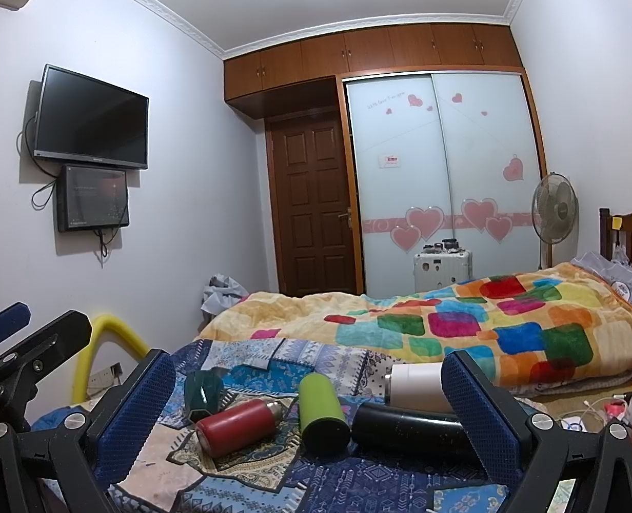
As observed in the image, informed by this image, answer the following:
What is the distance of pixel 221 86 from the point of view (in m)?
2.442

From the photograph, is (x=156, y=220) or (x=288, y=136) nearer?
(x=156, y=220)

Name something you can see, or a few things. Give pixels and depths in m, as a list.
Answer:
- lime green flask (322, 411): 0.388 m
- white flask (416, 386): 0.420 m
- black flask (406, 431): 0.334 m
- red flask (237, 426): 0.385 m
- dark green faceted cup (202, 390): 0.474 m

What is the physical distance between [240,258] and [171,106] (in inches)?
55.02

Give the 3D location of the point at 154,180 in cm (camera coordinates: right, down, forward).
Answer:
(-95.9, -46.1, 168.6)

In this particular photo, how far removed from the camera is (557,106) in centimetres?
149.2

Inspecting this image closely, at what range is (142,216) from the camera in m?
1.579

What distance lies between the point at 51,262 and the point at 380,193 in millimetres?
2125

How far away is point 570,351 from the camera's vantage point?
632 mm

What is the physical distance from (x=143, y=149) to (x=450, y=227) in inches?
81.68

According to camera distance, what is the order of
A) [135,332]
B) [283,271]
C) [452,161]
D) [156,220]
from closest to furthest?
[135,332], [156,220], [452,161], [283,271]

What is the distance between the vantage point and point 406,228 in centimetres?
227.9

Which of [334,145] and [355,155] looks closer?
[355,155]

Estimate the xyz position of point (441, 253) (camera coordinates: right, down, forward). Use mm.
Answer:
(794, -20, 1894)

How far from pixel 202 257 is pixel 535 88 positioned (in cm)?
282.7

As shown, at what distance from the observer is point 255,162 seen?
311.0 cm

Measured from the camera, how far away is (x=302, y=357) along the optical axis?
762 mm

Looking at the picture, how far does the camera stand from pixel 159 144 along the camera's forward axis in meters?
1.711
